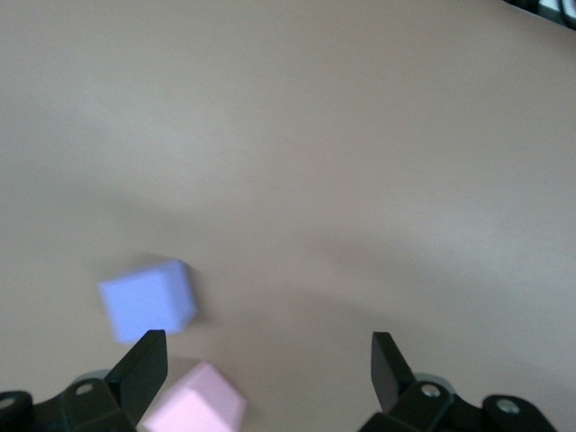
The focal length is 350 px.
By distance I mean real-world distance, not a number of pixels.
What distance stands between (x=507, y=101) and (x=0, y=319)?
2.049ft

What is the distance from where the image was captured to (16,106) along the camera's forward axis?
0.381 m

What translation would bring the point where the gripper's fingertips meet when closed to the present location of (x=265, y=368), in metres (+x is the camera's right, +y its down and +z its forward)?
(-0.020, 0.110, 0.238)

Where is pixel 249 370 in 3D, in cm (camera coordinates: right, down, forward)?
(-4.8, 17.4, 40.3)

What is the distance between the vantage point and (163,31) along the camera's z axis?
37.6cm

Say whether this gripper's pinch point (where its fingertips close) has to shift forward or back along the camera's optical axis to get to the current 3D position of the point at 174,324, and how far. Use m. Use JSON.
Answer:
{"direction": "forward", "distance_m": 0.170}

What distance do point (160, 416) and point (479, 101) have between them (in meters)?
0.474

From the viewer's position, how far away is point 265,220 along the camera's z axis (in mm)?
391

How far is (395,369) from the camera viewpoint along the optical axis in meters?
0.118

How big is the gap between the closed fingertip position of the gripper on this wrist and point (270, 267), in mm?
231

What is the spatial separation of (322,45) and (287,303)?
11.37 inches

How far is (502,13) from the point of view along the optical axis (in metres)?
0.377

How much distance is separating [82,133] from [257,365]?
0.328 m

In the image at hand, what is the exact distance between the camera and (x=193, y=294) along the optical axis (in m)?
0.396

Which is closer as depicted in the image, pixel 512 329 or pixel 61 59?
pixel 61 59

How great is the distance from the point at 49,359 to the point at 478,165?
54.0cm

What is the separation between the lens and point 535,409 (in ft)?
0.312

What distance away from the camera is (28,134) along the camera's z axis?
38.3 centimetres

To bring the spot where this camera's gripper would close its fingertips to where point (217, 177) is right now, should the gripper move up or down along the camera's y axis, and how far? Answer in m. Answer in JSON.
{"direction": "up", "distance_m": 0.109}

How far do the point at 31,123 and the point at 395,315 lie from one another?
461 mm

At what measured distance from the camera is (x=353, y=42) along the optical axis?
14.88 inches

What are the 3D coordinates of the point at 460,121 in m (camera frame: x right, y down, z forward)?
(0.188, -0.110, 0.385)

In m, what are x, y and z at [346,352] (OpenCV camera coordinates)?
(0.064, 0.153, 0.402)
